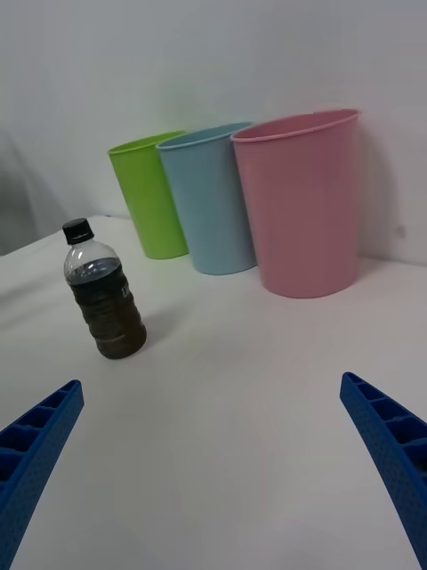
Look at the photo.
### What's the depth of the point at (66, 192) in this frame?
Maybe 1.232 m.

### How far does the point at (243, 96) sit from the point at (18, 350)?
Best guess: 0.544 m.

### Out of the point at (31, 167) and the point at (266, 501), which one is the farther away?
the point at (31, 167)

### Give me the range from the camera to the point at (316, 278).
About 0.471 m from the camera.

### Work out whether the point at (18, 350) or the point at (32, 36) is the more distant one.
The point at (32, 36), it's more distant.

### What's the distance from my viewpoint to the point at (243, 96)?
About 0.573 m.

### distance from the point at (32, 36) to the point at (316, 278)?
Straight line: 0.995 m.

